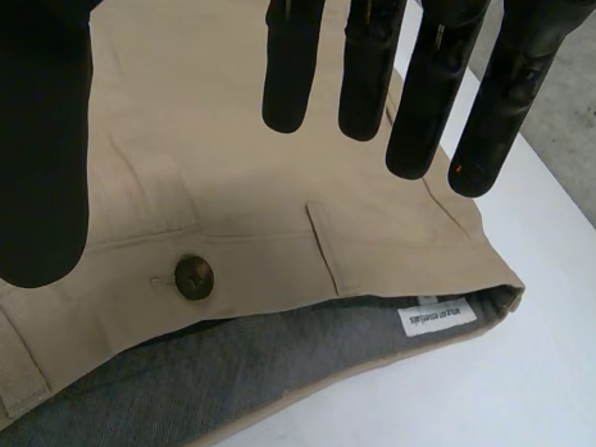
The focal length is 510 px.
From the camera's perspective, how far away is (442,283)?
0.309 m

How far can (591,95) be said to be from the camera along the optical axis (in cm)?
59.8

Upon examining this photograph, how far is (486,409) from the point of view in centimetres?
29.0

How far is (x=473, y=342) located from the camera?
31.6cm

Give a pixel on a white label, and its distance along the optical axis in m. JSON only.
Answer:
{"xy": [437, 315], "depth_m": 0.304}

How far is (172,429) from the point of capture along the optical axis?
0.182 m

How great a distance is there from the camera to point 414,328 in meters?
0.285

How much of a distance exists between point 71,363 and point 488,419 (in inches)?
9.12

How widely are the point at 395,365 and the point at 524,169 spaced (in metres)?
0.414

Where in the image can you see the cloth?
[227, 167]

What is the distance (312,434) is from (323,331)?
49 millimetres

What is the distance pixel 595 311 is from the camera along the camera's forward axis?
0.468 metres

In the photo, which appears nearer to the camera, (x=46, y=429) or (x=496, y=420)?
(x=46, y=429)

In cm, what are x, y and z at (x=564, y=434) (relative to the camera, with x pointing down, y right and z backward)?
(13.8, 17.4, -32.4)

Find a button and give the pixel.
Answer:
[195,276]

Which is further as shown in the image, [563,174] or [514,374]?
[563,174]

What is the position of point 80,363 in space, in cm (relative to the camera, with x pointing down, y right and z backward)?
(4.9, -7.6, -17.1)

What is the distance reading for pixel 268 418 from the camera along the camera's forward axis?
20.9cm

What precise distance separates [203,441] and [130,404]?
1.23 inches
